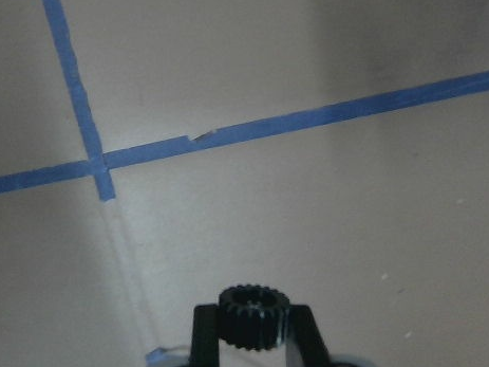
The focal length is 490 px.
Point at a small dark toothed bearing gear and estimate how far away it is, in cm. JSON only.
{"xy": [251, 310], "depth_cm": 14.3}
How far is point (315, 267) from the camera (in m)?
0.28
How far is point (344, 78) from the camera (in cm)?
25.9
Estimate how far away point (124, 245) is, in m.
0.29
